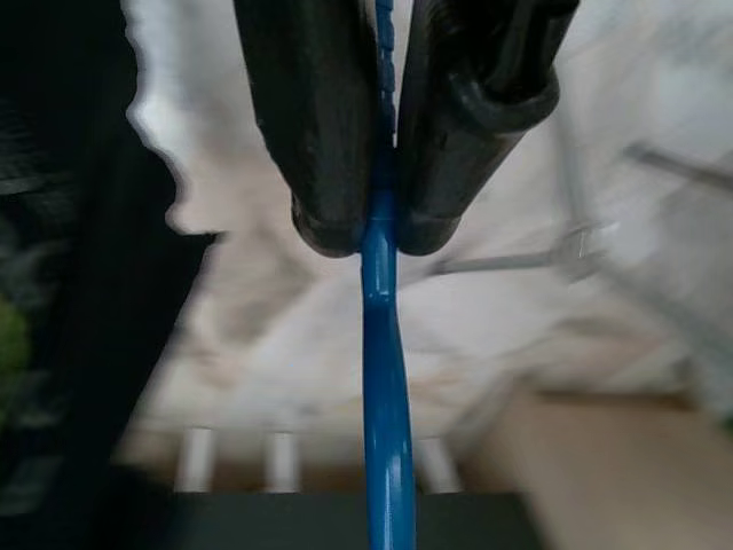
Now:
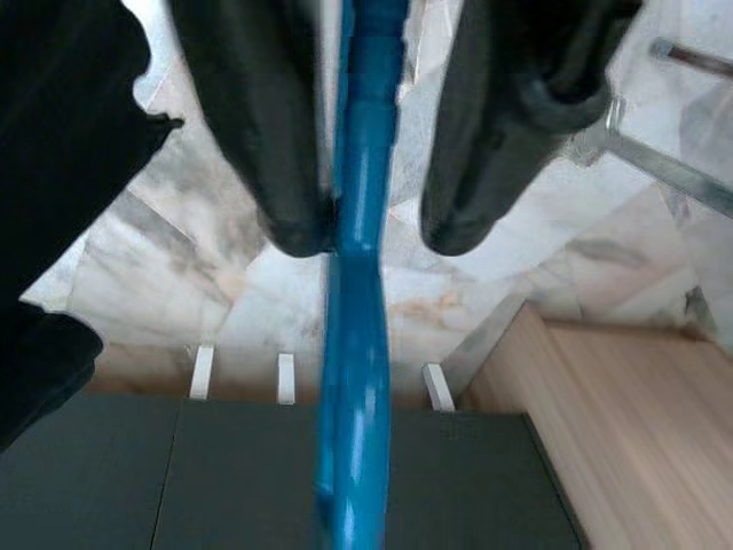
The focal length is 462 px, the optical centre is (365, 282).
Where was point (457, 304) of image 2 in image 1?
[453, 381]
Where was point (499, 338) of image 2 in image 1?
[496, 412]
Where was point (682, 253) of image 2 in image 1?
[669, 327]
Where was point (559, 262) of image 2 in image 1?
[549, 340]
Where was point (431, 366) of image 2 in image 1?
[431, 441]
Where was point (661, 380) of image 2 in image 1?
[658, 456]
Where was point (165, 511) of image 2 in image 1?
out of view
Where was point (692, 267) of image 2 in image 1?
[680, 339]
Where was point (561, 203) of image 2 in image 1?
[550, 285]
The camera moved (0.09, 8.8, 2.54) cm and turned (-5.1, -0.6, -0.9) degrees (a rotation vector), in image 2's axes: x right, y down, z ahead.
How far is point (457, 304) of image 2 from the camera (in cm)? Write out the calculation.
Match in image 1: (453, 381)
Lens distortion: small
With the camera's turn undone = (453, 381) rotated by (5.1, 0.6, 0.9) degrees = (455, 340)
Shift in y = 340 - 304 = 36 px
Pixels from centre = 340 - 282 = 58 px
Depth = (focal length * move down - pixels from centre * move ahead) / shift = (462 * 8.8 - 58 * 2.54) / 36 = (4065.6 - 147.32) / 36 = 3918.28 / 36 = 108.8 cm
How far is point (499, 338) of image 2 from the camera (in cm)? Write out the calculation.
Match in image 1: (496, 412)
Lens distortion: small
With the camera's turn undone = (496, 412) rotated by (5.1, 0.6, 0.9) degrees = (497, 371)
Shift in y = 371 - 338 = 33 px
Pixels from centre = 371 - 282 = 89 px
Depth = (focal length * move down - pixels from centre * move ahead) / shift = (462 * 8.8 - 89 * 2.54) / 33 = (4065.6 - 226.06) / 33 = 3839.54 / 33 = 116.3 cm
